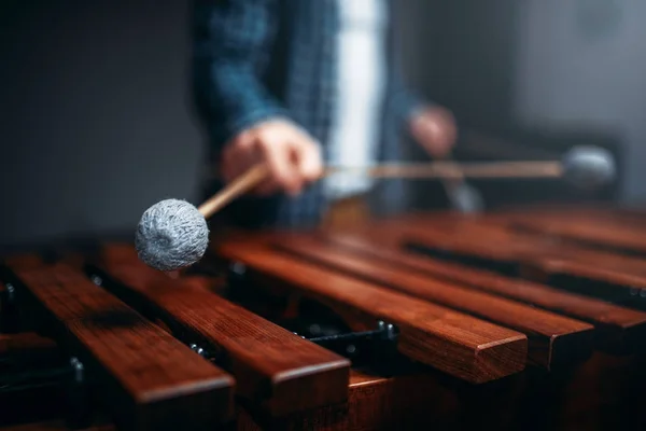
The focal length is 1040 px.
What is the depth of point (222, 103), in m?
0.861
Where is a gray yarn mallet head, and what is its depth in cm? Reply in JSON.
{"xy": [171, 235], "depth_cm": 58.2}
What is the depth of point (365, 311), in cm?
62.2
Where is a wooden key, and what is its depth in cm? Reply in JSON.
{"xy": [487, 306], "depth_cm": 63.6}
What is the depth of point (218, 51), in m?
0.891
